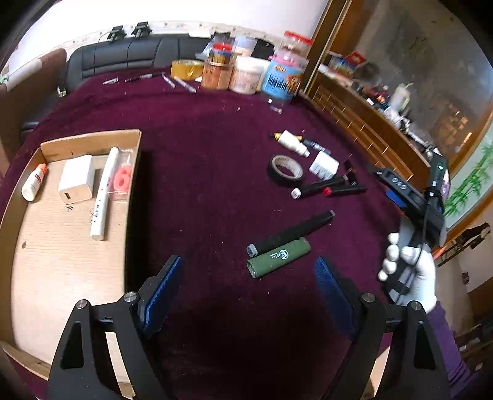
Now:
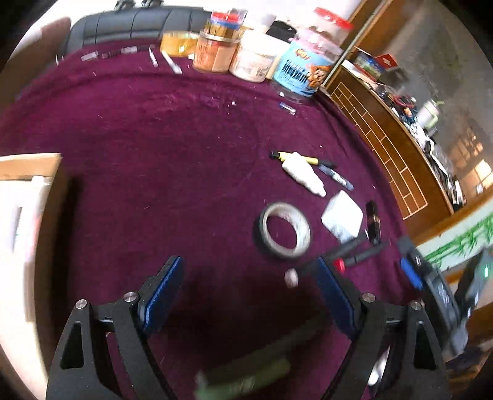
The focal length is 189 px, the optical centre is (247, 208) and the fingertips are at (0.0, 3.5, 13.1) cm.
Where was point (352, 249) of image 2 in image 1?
[336, 184]
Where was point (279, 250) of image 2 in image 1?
[284, 176]
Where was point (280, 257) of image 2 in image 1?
[286, 178]
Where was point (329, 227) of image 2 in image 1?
[315, 173]
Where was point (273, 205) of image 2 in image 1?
[277, 156]
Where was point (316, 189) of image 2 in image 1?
[302, 152]
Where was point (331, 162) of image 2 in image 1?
[312, 139]
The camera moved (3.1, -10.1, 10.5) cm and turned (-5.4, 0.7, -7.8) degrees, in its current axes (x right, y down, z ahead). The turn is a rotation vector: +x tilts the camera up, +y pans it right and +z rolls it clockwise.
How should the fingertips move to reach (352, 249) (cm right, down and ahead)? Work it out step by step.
In image 1: (336, 184)
Lens distortion: too large to triangulate
Depth by eye ≈ 20.0 cm
Right of the camera ≈ 12.8 cm
Down from the camera ≈ 5.0 cm
Offset = (right, down, depth) − fingertips = (12.8, 5.0, 20.0) − (0.0, 3.5, 13.1) = (12.8, 1.5, 6.9) cm
Between the fingers? no
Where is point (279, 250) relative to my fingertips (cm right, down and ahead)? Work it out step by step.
In image 1: (284, 176)
Lens distortion: small
Without the rotation = (284, 176) rotated by (5.4, -0.7, 7.8) degrees = (288, 163)
Parallax in y = 163 − 250 = -87 px
Pixels from centre = 163 − 208 = -45 px
Depth = (focal length × move down − pixels from centre × move ahead) ÷ parallax = (189 × (-10.1) − (-45) × 10.5) ÷ (-87) = (-1908.9 − (-472.5)) ÷ (-87) = -1436.4 ÷ (-87) = 16.5 cm
Right of the camera = (x − centre x) × depth ÷ focal length = (279 − 247) × 16.5 ÷ 189 = 2.8 cm
Down from the camera = (y − centre y) × depth ÷ focal length = (250 − 208) × 16.5 ÷ 189 = 3.7 cm
Offset = (right, down, depth) − fingertips = (2.8, 3.7, 16.5) − (0.0, 3.5, 13.1) = (2.8, 0.2, 3.4) cm
Between the fingers? no
